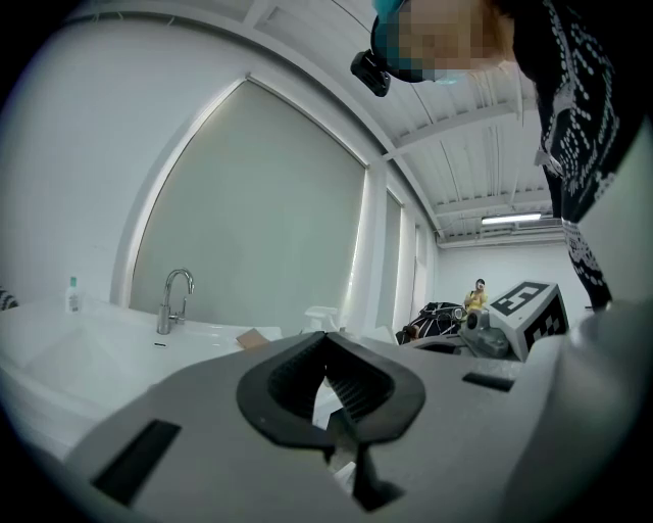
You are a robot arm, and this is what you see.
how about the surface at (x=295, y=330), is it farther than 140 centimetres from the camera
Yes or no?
no
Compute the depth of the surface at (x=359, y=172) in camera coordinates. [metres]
~1.600 metres
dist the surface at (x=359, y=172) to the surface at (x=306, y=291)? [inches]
~56.5 inches
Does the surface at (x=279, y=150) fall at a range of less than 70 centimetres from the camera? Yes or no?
no
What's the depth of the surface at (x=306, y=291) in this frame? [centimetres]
~109.0 centimetres
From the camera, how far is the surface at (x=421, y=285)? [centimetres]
~243.3 centimetres
